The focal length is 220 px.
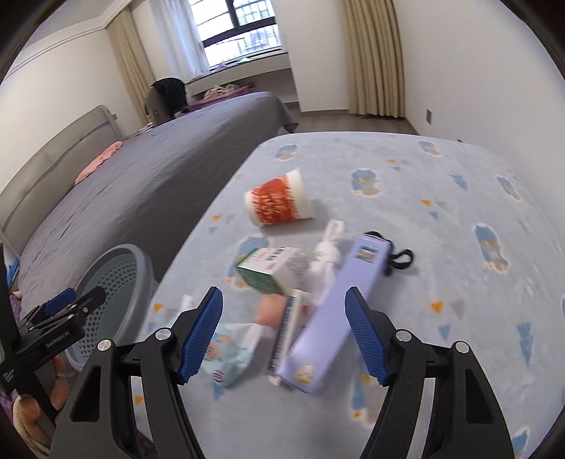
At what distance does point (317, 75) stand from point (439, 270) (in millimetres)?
2174

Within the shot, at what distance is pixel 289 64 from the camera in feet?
5.624

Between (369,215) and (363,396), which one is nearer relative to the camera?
(363,396)

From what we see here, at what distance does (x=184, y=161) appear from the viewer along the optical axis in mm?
639

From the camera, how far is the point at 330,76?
1.601m

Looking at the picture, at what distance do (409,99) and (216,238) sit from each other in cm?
194.4

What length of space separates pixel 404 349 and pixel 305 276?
14.0 centimetres

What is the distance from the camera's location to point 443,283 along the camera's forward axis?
7.59 inches

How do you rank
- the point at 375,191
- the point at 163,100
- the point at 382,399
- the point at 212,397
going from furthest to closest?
the point at 163,100, the point at 375,191, the point at 212,397, the point at 382,399

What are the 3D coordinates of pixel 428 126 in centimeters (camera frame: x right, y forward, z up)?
(94.9, 103.8, 75.0)

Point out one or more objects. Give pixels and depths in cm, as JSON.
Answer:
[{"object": "long lilac cardboard box", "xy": [332, 318], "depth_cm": 15.9}, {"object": "desk", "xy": [406, 170], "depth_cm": 34.4}]

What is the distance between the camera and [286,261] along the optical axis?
18.7cm

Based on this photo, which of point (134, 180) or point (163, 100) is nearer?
point (134, 180)

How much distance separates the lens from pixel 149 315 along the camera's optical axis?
0.244 metres

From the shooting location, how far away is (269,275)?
0.598ft

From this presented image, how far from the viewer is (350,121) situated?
1.714 meters

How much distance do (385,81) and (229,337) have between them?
2.134 meters

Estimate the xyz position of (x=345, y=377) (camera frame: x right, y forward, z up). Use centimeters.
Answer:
(5.5, 16.1, -12.2)
